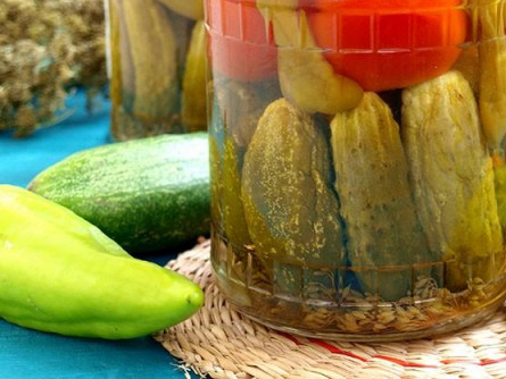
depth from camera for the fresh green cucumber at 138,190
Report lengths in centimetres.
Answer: Approximately 58.3 centimetres.
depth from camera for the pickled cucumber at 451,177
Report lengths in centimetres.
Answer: Approximately 50.7 centimetres.
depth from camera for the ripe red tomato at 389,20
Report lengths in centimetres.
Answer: Approximately 49.2 centimetres.
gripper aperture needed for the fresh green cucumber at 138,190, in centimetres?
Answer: Approximately 3.8 centimetres.
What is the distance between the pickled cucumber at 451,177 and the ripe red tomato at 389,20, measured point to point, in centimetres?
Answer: Approximately 5.2 centimetres.
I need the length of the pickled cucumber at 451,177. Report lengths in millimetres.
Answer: Approximately 60 millimetres.
